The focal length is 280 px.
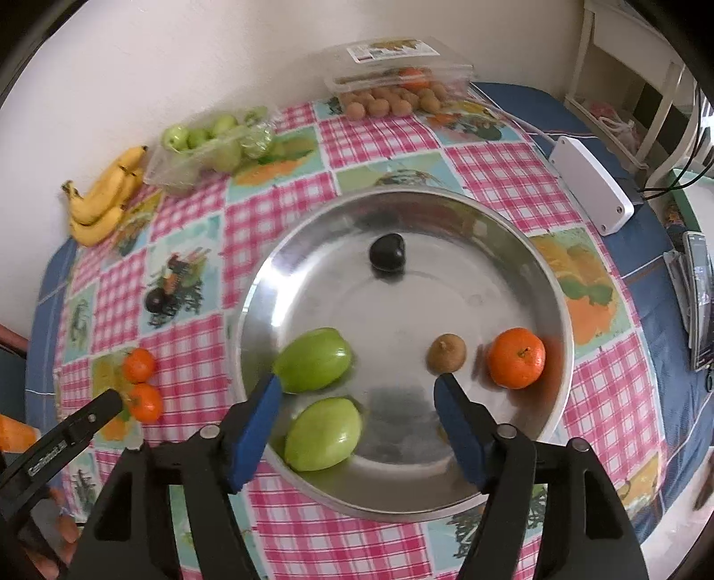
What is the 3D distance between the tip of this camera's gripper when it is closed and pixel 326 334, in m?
0.047

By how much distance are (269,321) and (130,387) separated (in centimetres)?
18.6

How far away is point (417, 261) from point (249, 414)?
16.7 centimetres

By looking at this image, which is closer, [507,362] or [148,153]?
[507,362]

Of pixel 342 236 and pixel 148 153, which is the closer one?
pixel 342 236

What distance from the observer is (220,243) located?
0.801ft

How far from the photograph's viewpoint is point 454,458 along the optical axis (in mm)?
152

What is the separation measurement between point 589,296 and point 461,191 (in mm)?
154

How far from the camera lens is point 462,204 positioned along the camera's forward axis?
186mm

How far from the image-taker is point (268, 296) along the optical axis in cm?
19.3

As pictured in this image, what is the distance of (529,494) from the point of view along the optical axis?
0.044 m

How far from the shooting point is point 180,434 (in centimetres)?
18.3

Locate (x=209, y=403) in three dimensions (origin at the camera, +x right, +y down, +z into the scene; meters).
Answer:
(-0.119, 0.079, 0.190)

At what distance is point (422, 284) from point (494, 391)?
0.094 metres

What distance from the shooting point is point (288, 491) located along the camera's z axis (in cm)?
15.9

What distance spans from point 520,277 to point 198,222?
31.8 centimetres

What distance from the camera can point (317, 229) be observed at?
0.202 m

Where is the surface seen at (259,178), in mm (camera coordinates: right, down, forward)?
(-106, -143, 267)

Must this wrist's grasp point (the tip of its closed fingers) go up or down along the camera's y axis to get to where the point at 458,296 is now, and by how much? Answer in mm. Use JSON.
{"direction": "up", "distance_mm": 44}

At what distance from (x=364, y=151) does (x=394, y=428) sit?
261 mm

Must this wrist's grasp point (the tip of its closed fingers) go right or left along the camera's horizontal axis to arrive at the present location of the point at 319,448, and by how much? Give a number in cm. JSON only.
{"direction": "left", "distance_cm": 2.1}

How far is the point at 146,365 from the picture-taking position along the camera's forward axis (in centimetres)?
18.9

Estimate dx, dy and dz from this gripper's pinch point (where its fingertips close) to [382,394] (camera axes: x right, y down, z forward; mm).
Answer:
(17, 22, 48)

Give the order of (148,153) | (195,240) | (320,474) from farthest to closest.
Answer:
(148,153), (195,240), (320,474)

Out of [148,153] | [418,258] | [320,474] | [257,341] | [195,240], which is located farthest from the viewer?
[148,153]

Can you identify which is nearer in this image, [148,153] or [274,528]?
[274,528]

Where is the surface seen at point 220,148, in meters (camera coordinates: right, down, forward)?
(-0.150, -0.175, 0.240)
